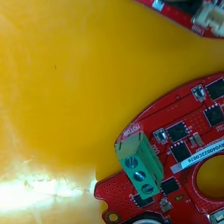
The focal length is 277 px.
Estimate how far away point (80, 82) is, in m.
0.088
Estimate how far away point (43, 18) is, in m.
0.079
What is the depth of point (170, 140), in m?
0.094
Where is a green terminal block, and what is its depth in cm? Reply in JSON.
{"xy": [140, 161], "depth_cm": 8.6}
